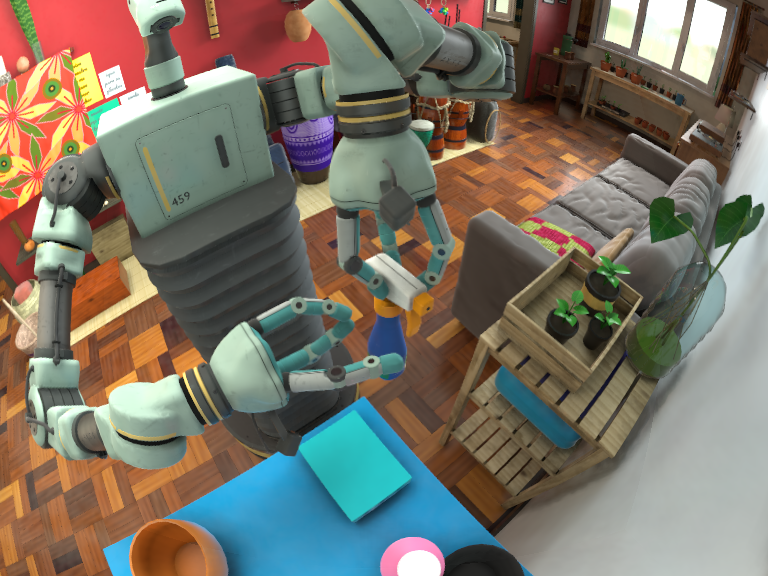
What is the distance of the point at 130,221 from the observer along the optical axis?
555 mm

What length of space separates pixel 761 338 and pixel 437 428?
47.52 inches

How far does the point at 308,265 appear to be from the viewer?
73.2 centimetres

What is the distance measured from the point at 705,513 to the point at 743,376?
9.01 inches

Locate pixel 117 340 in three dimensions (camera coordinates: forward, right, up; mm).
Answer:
(1609, -1504, -296)

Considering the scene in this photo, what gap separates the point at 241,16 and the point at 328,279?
5.885ft

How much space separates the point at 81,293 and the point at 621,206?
3.226m

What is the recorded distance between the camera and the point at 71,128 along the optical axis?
1301mm

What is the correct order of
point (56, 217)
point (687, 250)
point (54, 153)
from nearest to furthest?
point (56, 217) → point (687, 250) → point (54, 153)

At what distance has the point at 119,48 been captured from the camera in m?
1.321

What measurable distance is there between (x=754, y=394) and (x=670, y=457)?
0.175 metres

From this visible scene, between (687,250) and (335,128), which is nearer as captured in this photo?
(687,250)

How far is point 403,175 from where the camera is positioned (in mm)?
262

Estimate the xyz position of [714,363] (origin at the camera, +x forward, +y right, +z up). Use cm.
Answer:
(43.2, 58.9, -13.5)

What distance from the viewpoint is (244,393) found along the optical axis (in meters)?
0.298

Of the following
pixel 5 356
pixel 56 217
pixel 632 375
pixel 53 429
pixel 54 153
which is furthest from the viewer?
pixel 5 356

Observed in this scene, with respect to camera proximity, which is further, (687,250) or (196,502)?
(687,250)

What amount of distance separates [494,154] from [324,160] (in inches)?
60.13

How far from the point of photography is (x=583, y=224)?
153.6 centimetres

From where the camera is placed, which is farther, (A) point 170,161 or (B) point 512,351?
(B) point 512,351

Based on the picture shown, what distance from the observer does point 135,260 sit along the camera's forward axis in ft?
6.710

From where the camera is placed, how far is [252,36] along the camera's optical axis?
5.952 ft

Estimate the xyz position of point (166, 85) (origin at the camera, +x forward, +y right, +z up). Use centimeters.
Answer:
(43.2, -34.7, 32.3)
